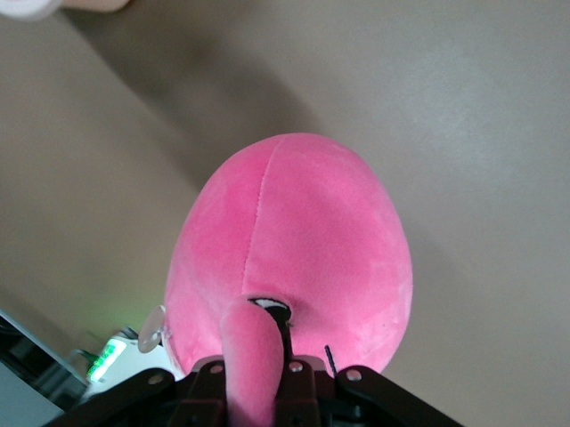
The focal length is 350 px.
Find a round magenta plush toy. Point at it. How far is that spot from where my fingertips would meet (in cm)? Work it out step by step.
Where the fingertips would meet: pixel (264, 340), depth ≈ 16.4 cm
Round magenta plush toy: pixel (294, 226), depth ≈ 16.6 cm
Forward = object depth − fingertip depth = 16.6 − 16.4 = 0.2 cm
Right of the fingertips ≈ 1.4 cm
Down from the fingertips ≈ -5.4 cm
Straight-line distance = √(forward² + right² + down²) = √(0.2² + 1.4² + (-5.4)²) = 5.6 cm
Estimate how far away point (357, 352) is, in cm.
16.8
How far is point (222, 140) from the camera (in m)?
0.458
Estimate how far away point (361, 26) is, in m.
0.380
